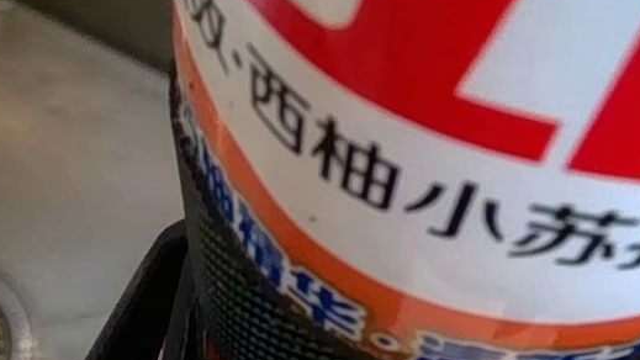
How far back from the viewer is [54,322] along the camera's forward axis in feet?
1.820

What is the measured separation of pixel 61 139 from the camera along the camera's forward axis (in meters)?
0.601

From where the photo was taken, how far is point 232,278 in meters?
0.079

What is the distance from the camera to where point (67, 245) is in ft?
1.883

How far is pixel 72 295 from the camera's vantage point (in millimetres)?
562

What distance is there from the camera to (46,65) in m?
0.621

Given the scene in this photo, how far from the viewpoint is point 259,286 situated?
2.91 inches
